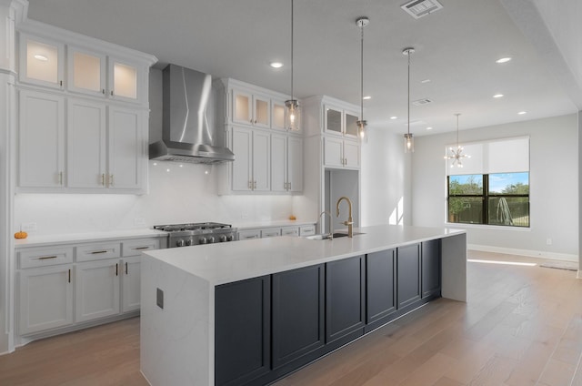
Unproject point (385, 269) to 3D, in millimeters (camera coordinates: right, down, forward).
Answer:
(917, 740, 3291)

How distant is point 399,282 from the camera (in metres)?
3.52

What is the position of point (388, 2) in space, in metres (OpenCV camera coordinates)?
(0.80, -1.57, 2.78)

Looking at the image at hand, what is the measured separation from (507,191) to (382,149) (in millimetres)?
2882

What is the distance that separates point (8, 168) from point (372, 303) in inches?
132

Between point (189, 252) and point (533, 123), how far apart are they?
7638 mm

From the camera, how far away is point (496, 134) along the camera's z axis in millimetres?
7539

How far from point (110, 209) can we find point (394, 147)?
669 centimetres

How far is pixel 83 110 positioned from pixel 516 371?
177 inches

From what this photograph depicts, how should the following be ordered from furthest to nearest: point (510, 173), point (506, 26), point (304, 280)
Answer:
point (510, 173), point (506, 26), point (304, 280)

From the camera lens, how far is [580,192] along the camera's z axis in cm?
528

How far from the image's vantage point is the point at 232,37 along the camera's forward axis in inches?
135

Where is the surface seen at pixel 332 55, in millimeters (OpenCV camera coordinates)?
(471, -1559, 3848)

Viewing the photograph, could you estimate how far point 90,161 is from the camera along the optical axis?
3.53 meters

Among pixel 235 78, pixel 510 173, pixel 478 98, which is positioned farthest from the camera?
pixel 510 173

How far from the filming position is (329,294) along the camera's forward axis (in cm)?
267

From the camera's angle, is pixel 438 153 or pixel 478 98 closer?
pixel 478 98

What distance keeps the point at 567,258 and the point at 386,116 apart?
4.51 m

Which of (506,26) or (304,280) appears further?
(506,26)

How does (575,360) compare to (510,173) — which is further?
(510,173)

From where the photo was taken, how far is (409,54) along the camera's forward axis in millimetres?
3754

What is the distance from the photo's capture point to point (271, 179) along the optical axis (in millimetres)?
5270

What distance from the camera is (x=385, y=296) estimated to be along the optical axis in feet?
10.8
